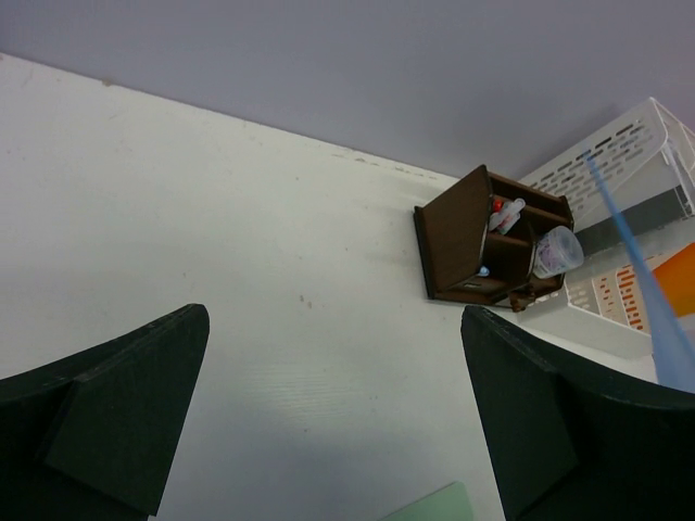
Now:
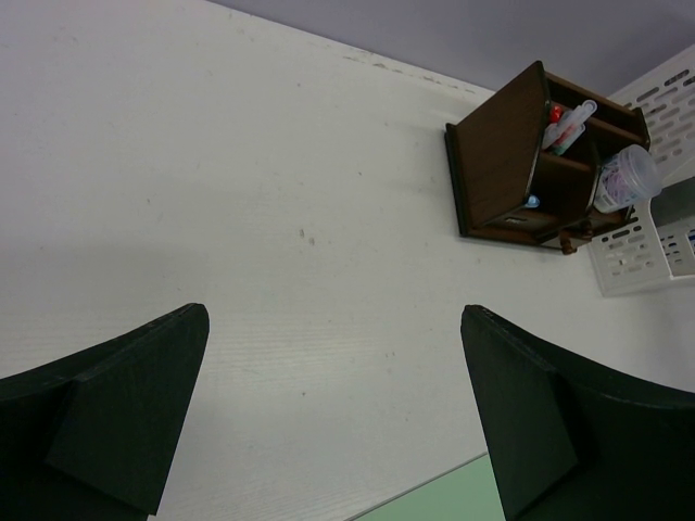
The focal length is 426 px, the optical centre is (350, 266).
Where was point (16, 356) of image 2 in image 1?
hidden
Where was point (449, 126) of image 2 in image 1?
[416, 208]
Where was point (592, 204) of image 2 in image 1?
[531, 272]
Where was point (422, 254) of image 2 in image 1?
[398, 314]
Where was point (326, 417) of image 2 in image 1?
[323, 449]
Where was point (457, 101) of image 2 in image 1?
[423, 186]
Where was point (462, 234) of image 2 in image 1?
[429, 297]
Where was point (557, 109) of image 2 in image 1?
[498, 201]
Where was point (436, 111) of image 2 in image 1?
[406, 195]
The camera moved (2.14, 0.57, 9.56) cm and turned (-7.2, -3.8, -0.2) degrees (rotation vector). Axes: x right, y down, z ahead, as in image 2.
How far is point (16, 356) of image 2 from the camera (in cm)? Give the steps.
Match in image 1: hidden, so can't triangulate
Estimated depth ~ 25.7 cm
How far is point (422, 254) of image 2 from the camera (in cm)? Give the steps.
Match in image 1: (398, 314)
Lens distortion: small
With the camera's turn undone = (398, 314) rotated by (7.2, 3.8, 0.2) degrees = (426, 261)
Disparity in y = 261 - 254 = 7 px, too small to triangulate
Estimated depth ~ 44.2 cm
